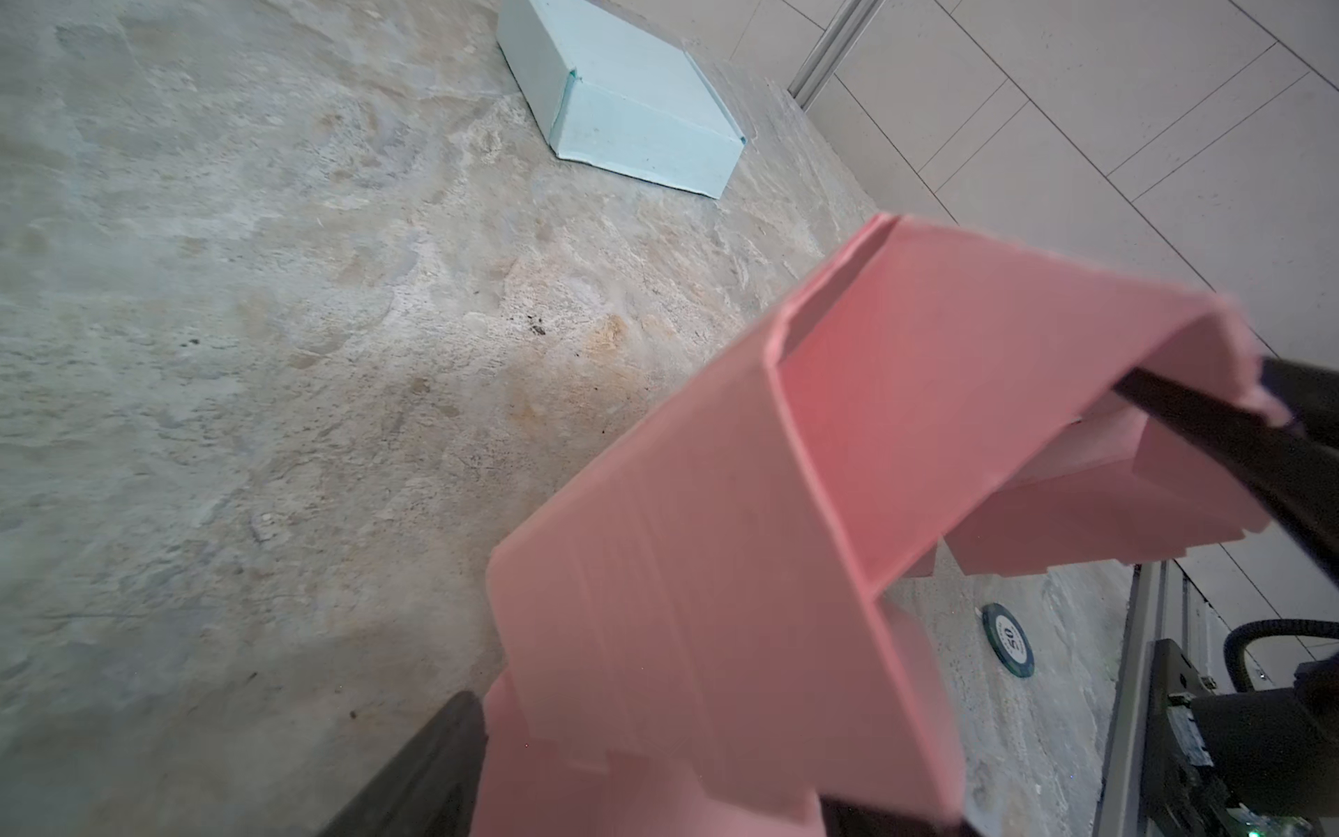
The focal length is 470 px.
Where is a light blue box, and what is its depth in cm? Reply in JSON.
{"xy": [630, 111], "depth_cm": 28.8}
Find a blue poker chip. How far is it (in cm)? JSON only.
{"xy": [1006, 635], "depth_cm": 28.5}
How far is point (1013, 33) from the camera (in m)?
0.558
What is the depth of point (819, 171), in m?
0.572
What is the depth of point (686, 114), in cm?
31.8
